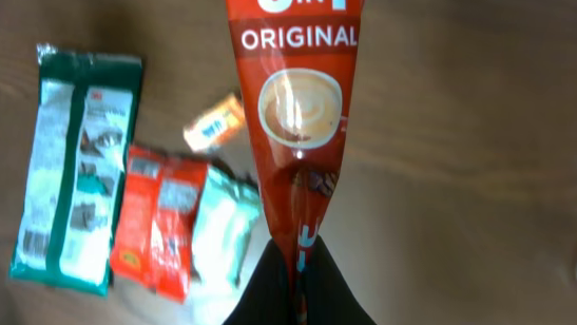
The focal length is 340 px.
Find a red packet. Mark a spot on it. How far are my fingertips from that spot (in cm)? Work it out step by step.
Where the fingertips would meet: pixel (287, 264), depth: about 9.5 cm
Red packet: pixel (166, 178), depth: about 39.9 cm
Ahead = object depth - fingertip depth = 39.9 - 9.5 = 30.4 cm
Right of the fingertips: about -14.2 cm
Down from the fingertips: about 1.2 cm
Distance = sqrt(ahead^2 + right^2 + down^2) = sqrt(30.4^2 + (-14.2)^2 + 1.2^2) = 33.6 cm
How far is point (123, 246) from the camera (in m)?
0.410
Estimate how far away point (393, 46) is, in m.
0.406
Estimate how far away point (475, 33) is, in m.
0.396
